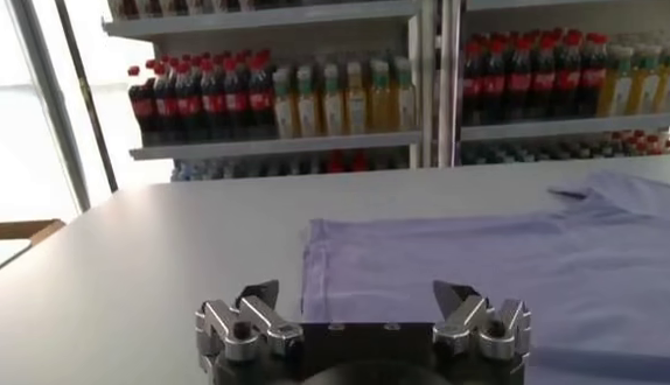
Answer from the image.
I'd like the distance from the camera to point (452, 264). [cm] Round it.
39 centimetres.
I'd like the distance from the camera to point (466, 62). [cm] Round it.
109 centimetres.
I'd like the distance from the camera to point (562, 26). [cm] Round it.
136 centimetres.
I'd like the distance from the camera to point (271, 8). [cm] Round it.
106 centimetres.
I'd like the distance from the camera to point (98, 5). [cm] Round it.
156 centimetres.
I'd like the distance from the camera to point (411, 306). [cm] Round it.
34 centimetres.
